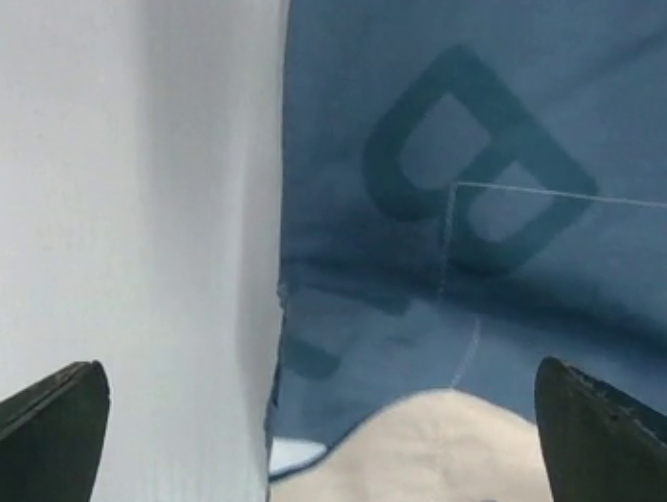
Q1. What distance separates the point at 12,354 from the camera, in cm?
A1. Approximately 25cm

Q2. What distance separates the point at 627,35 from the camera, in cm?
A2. Approximately 19cm

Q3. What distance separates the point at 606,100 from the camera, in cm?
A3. Approximately 19cm

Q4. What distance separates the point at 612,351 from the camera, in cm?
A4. Approximately 22cm

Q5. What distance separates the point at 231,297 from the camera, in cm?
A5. Approximately 23cm

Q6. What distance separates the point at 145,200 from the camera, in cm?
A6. Approximately 22cm

